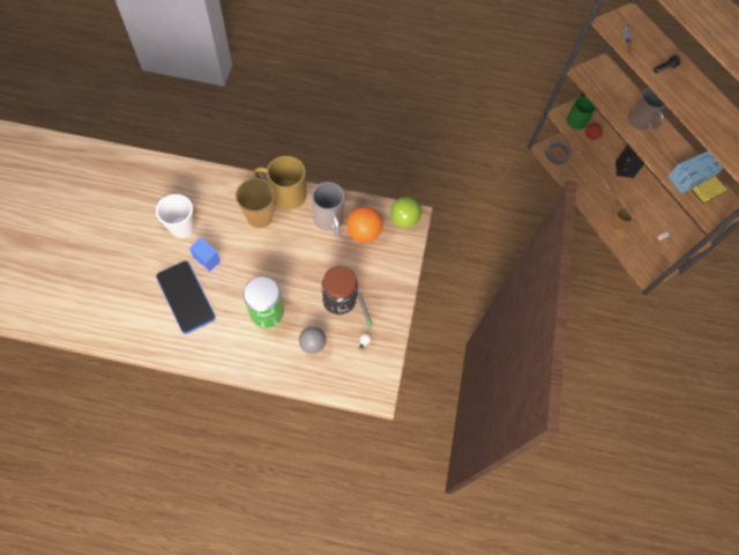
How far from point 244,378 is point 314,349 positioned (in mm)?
157

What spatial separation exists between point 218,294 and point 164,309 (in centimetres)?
11.6

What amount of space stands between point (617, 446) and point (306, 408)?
1.072m

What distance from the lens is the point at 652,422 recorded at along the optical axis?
2185 mm

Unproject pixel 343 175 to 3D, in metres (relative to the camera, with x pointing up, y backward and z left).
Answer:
(0.415, -2.538, 0.105)

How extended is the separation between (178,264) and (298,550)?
3.548 ft

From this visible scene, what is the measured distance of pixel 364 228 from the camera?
4.451 ft

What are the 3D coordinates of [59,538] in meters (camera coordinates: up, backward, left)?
(-0.805, -1.935, 0.959)

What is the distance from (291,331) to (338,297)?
142mm

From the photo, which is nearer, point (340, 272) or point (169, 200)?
point (340, 272)

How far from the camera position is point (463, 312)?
2.318 meters

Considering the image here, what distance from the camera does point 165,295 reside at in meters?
1.331

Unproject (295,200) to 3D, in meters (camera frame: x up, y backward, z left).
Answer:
(0.173, -1.413, 0.168)

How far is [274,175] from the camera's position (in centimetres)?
142.7

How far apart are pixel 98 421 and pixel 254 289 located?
117.6 centimetres

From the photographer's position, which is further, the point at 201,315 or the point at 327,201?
the point at 327,201

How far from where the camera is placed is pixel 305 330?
127.4cm

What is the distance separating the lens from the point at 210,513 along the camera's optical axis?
198.7 cm

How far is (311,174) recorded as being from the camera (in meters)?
2.532

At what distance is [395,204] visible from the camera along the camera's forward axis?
140.0cm
